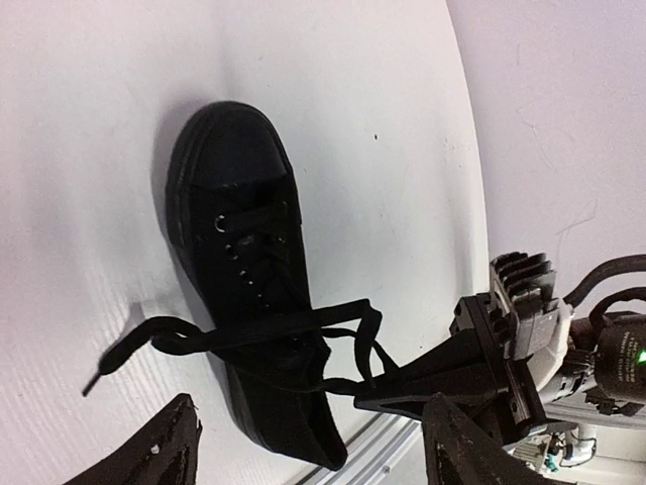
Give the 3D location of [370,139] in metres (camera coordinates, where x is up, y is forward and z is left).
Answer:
(0.099, 0.343, -0.058)

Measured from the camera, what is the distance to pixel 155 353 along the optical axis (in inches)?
7.46

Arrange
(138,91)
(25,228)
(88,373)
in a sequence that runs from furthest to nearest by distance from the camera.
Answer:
(138,91) → (88,373) → (25,228)

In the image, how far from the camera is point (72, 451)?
0.143 m

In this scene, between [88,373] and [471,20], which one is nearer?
[88,373]

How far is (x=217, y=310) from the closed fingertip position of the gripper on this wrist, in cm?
10.6

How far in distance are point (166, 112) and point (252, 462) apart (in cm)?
27.0

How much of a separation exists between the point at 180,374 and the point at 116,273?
78mm

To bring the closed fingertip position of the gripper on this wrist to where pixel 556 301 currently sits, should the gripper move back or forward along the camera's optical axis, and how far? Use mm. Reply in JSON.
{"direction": "forward", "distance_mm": 24}

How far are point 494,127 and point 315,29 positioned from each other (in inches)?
17.72

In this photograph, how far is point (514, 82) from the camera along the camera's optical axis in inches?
20.66

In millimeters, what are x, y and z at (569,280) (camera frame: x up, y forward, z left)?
(-86, 541, -499)

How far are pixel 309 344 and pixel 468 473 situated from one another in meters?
0.143

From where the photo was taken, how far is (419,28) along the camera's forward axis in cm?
43.7

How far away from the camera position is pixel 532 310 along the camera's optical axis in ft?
0.377

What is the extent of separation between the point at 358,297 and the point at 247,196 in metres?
0.182

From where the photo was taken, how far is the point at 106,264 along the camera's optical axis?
0.558ft

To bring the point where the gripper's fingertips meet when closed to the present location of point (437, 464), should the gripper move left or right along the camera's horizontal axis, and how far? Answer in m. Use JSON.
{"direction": "right", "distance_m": 0.035}

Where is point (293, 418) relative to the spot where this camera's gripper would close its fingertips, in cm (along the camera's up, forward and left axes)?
(-6.2, 10.1, 1.4)

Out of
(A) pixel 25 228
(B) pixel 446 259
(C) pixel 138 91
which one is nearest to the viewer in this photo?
(A) pixel 25 228

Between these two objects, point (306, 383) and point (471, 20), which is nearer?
point (306, 383)

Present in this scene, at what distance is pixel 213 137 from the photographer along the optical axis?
6.78 inches

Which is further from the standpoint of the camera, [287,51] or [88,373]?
[287,51]

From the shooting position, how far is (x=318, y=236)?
0.288 m

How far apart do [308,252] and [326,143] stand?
97 millimetres

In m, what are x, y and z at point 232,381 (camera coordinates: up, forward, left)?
(-0.096, 0.210, 0.054)

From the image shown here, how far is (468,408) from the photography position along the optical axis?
162 mm
